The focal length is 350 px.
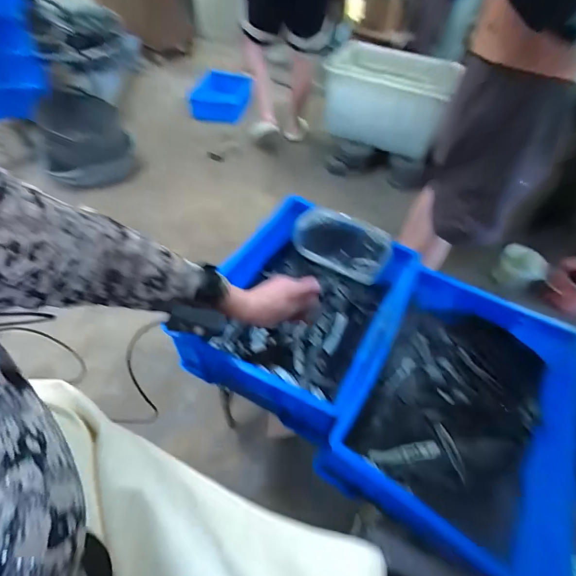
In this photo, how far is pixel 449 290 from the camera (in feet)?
2.10

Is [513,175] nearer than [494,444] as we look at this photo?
No

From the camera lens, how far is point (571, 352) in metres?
0.56

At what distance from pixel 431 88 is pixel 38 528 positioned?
7.334 ft

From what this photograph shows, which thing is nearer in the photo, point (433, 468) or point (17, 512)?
point (17, 512)

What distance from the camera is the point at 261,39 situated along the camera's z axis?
81.32 inches

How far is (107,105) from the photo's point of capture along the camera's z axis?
1945 millimetres

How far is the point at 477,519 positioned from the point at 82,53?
2.92 metres

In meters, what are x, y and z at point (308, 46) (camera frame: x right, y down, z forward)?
(0.129, -1.432, 2.177)

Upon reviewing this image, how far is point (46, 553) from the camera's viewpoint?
0.17 metres

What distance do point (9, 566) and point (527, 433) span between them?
2.121 feet

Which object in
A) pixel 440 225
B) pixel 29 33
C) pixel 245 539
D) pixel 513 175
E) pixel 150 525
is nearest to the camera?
pixel 150 525

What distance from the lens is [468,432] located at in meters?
0.56

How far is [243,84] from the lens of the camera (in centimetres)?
259.0

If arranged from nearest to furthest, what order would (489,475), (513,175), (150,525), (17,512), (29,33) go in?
(17,512), (150,525), (489,475), (513,175), (29,33)

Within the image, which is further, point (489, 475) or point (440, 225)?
point (440, 225)

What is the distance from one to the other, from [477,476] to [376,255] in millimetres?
419

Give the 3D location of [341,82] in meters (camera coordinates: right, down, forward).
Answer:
(0.324, -1.230, 2.179)

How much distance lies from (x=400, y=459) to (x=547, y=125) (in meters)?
0.78

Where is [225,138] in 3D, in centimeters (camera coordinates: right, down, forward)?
(-41.5, -99.8, 241.0)

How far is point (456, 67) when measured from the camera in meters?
1.77

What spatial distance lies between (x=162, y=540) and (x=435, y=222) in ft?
3.62

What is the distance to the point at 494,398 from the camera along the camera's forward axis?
577 millimetres
